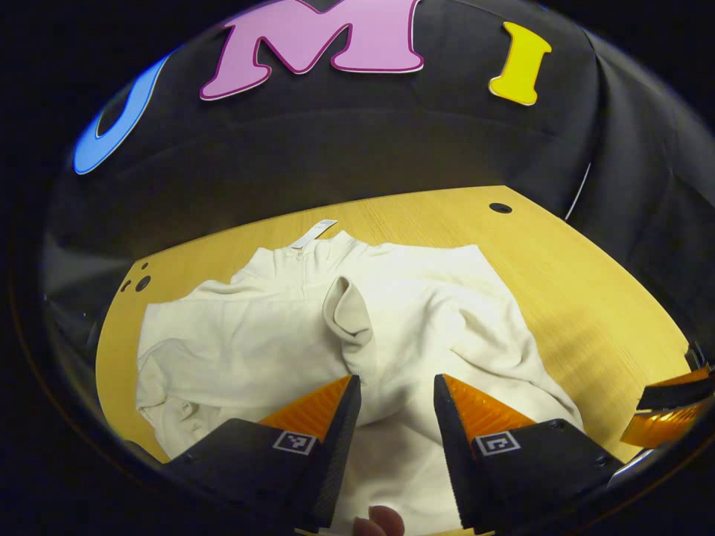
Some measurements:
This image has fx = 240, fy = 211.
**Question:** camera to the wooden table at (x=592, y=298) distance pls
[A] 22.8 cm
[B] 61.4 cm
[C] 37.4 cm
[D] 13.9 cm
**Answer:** [A]

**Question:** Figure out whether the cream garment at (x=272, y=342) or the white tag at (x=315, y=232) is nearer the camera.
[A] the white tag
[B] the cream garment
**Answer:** [B]

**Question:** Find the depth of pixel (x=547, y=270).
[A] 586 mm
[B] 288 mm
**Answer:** [B]

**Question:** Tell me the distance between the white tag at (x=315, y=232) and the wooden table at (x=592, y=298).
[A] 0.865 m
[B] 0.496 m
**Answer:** [B]

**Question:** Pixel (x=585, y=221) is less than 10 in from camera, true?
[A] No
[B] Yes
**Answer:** [A]

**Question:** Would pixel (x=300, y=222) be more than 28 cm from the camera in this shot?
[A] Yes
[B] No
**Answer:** [A]

